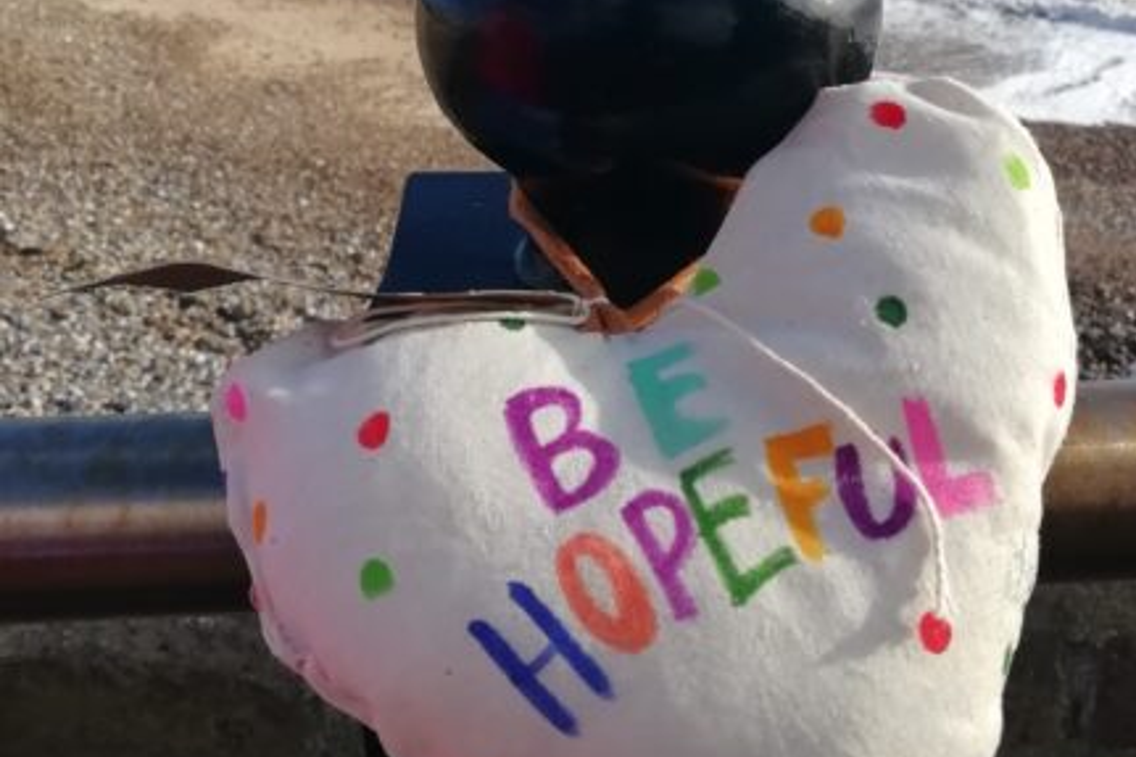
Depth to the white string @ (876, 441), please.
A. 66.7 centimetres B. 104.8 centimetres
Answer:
A. 66.7 centimetres
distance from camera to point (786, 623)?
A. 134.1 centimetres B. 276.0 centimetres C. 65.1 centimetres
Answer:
C. 65.1 centimetres
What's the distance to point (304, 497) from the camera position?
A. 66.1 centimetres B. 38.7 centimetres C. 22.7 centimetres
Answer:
A. 66.1 centimetres
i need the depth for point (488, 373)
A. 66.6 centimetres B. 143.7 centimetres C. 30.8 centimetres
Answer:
A. 66.6 centimetres
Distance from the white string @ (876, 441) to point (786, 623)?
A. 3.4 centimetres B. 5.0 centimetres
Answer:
B. 5.0 centimetres
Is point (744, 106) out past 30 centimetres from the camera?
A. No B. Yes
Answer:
B. Yes
